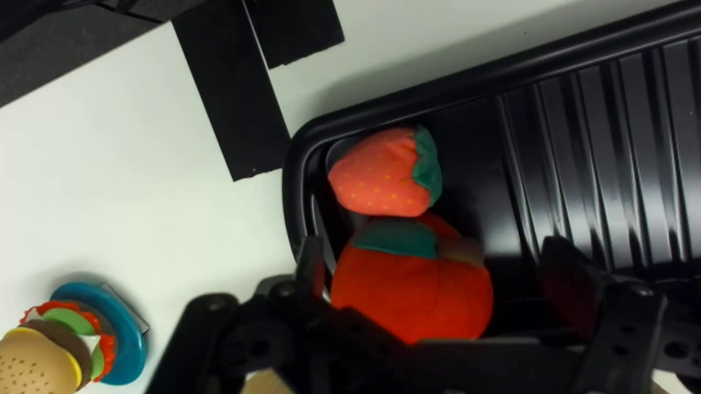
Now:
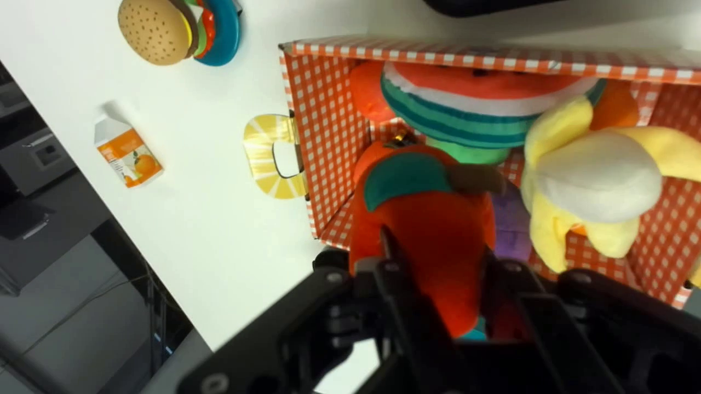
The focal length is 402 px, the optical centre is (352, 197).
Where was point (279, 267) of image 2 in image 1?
out of view
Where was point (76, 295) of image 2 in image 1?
out of view
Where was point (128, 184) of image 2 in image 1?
out of view
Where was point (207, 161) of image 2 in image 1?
out of view
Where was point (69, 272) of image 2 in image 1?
out of view
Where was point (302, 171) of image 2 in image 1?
out of view
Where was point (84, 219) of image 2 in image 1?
out of view
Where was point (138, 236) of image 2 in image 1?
out of view
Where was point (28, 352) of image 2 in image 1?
out of view
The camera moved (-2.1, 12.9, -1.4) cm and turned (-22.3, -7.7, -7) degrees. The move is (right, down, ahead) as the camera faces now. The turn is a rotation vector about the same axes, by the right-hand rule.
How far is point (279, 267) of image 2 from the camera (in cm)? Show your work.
Match in image 1: out of view, so can't triangulate
Depth: about 62.6 cm
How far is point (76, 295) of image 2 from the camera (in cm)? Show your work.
Match in image 1: out of view, so can't triangulate
Depth: about 271.8 cm
